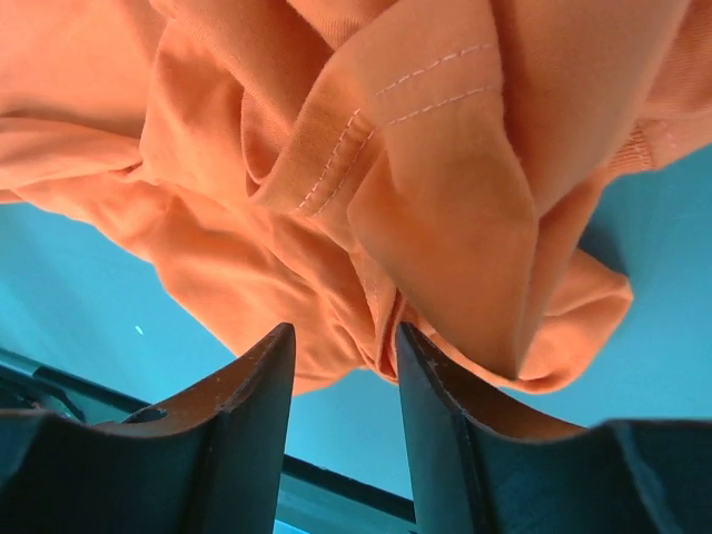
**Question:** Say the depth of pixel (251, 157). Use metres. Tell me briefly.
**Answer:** Relative to the camera, pixel (251, 157) sits at a depth of 0.118 metres.

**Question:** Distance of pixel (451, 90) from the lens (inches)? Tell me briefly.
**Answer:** Pixel (451, 90) has a depth from the camera of 3.3 inches.

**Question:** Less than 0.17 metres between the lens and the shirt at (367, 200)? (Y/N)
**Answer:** Y

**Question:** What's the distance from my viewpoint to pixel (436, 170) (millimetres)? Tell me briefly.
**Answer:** The z-distance from the camera to pixel (436, 170) is 91 millimetres.

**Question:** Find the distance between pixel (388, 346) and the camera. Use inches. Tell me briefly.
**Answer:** Seen from the camera, pixel (388, 346) lies at a depth of 6.1 inches.

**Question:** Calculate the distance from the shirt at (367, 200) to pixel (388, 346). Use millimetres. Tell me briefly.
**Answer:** The estimated distance from pixel (388, 346) to the shirt at (367, 200) is 68 millimetres.

